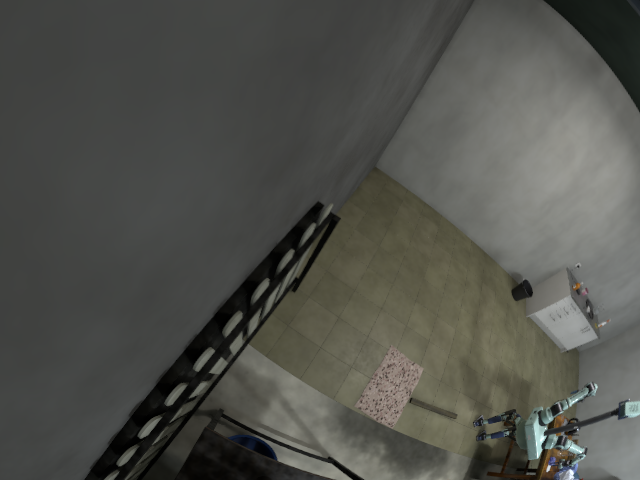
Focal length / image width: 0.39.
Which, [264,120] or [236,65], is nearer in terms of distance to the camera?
[236,65]

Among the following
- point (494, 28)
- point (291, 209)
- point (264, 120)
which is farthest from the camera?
point (494, 28)

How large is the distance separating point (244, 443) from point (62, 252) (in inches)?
69.54

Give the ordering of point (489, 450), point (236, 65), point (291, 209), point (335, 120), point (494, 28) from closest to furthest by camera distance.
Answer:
1. point (236, 65)
2. point (335, 120)
3. point (291, 209)
4. point (494, 28)
5. point (489, 450)

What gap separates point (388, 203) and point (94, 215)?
2.935m

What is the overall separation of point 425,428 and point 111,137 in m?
2.502

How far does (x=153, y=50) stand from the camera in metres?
0.122

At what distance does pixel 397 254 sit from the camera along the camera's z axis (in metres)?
2.493

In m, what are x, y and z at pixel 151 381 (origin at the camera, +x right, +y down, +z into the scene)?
(-0.496, 0.417, 0.523)

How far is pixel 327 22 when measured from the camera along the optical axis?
0.275 meters

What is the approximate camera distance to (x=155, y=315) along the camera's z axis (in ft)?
1.270

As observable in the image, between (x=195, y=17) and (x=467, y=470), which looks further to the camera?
(x=467, y=470)

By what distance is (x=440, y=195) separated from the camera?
2.955 metres

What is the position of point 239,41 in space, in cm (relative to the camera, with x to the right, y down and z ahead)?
(-8.5, -20.9, 19.1)

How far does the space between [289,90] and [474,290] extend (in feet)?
10.158

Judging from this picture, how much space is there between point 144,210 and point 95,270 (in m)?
0.094

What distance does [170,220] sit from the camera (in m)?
0.294

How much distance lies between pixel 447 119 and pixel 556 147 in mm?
1346

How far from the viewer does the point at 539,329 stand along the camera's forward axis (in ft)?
8.698

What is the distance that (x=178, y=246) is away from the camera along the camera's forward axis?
0.349 meters

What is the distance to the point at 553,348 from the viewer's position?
100.52 inches

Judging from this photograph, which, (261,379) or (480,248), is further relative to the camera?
(480,248)

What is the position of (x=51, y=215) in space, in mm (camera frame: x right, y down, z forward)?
(-224, -20, 117)
